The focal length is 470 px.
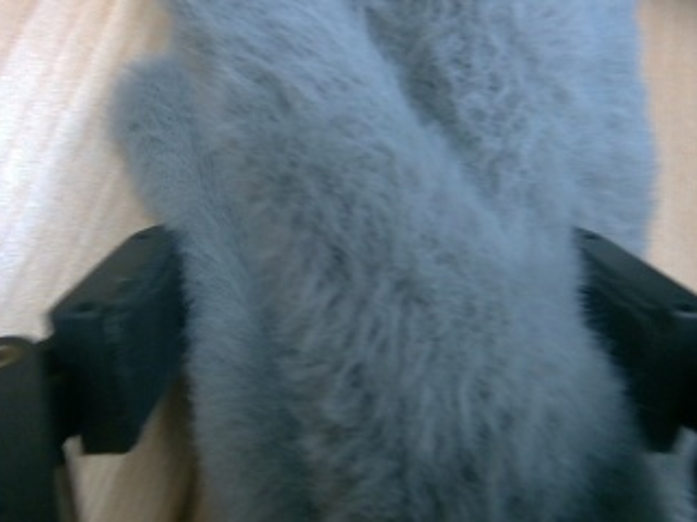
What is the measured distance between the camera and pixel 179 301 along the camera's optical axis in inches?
3.24

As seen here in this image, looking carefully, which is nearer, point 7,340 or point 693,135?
point 7,340

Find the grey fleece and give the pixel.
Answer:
(388, 283)

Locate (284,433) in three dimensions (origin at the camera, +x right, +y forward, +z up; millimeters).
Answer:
(-11, 76, -28)

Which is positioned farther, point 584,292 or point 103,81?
point 103,81

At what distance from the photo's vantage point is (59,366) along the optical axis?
6.4 centimetres

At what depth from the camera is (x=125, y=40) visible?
113mm

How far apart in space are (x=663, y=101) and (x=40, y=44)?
204 millimetres

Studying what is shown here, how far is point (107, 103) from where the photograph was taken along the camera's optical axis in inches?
4.12

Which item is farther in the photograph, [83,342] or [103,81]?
[103,81]

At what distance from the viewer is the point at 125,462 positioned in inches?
3.58

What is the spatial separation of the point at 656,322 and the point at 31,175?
0.393 ft

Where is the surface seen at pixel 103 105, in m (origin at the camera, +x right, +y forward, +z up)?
(-0.055, 0.104, 0.035)

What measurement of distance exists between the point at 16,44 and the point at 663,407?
14.6cm

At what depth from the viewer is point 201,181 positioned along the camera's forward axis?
88mm

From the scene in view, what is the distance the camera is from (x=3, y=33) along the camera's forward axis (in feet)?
0.340

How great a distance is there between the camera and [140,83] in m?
0.099

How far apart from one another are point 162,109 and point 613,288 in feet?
0.293
